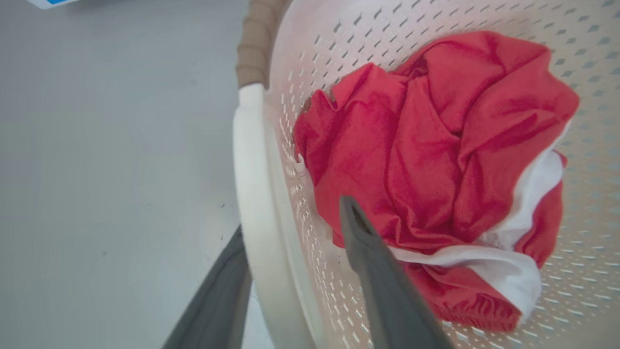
Prompt: What distance is there between the spot at pixel column 473, row 112 and the spot at pixel column 315, row 126? Answer in centimeters.
Response: 11.1

Prompt: How far is the basket at column 339, row 39 from where the picture was taken? Answer in centimeters.
Response: 13.9

Prompt: The spot at pixel column 230, row 45 or the spot at pixel column 473, row 112: which one is farther away from the camera?
Response: spot at pixel column 230, row 45

Prompt: Please compute the straight-line distance between the spot at pixel column 483, row 20 and the basket at column 339, row 39. Answer in centimeters.
Response: 11.1

Prompt: Range to the spot at pixel column 483, row 20? Answer in centimeters.
Response: 16.0

